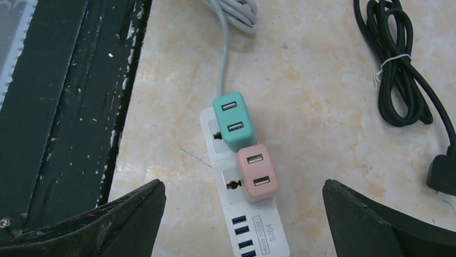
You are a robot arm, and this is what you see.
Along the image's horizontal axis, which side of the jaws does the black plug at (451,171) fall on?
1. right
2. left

1. right

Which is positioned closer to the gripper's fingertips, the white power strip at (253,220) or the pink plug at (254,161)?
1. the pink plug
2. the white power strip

1. the pink plug

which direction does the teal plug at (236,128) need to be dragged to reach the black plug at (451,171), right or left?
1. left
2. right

2. right

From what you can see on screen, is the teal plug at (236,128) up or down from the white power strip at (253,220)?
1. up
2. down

1. up

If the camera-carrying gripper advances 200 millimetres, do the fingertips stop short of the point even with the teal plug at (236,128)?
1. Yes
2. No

2. No

